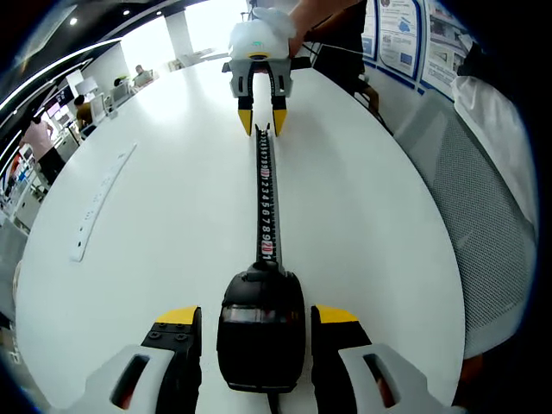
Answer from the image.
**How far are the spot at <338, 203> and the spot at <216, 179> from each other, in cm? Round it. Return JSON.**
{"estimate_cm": 16}

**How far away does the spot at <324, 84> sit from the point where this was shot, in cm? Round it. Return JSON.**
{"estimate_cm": 47}

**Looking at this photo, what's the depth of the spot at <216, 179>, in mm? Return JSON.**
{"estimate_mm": 242}

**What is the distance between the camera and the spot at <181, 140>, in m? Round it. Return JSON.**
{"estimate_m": 0.31}

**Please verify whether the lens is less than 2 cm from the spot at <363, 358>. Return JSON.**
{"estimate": false}

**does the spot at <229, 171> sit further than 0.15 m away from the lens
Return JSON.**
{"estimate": true}

